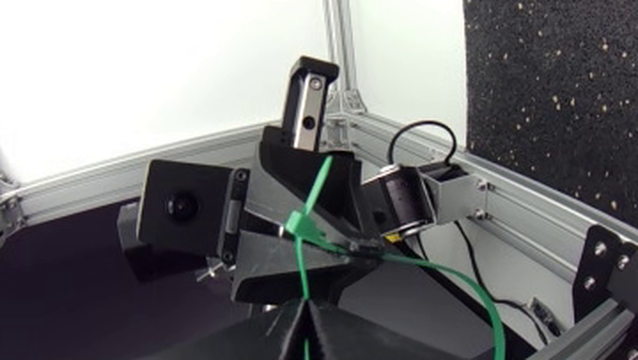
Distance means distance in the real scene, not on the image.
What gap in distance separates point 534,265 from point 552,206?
4.63 inches

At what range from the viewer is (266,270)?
0.143 metres

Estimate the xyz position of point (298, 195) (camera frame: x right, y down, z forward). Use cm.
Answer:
(-0.7, 0.5, 13.7)

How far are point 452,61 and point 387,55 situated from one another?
0.180m

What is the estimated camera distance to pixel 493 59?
1.399 ft

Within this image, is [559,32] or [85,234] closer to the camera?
[559,32]

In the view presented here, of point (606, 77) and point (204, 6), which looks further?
point (204, 6)

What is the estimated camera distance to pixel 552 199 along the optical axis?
36.9cm

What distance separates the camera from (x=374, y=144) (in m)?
0.718

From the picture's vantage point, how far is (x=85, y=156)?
2.257ft

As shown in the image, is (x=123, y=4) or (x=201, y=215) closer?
(x=201, y=215)

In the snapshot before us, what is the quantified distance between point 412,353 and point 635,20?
0.353 metres

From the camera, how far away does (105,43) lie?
2.104ft

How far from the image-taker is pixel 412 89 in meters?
0.627

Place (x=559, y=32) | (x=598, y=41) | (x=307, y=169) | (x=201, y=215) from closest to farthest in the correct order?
1. (x=307, y=169)
2. (x=201, y=215)
3. (x=598, y=41)
4. (x=559, y=32)

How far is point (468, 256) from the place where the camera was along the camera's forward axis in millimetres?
577

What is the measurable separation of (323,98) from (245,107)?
615mm

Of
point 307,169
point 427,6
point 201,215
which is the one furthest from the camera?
point 427,6

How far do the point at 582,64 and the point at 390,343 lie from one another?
37.0cm

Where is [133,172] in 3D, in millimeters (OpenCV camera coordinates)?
(-345, -16, 698)

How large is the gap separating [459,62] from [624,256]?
0.326m

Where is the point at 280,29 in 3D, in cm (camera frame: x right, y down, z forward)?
(-7.4, -30.0, 75.9)

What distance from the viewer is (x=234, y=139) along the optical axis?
29.64 inches
